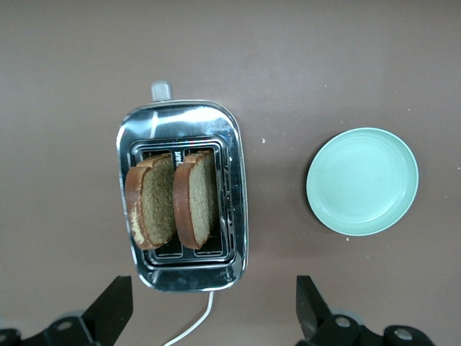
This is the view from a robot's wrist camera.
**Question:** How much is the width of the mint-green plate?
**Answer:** 20 centimeters.

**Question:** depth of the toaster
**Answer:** 33 centimeters.

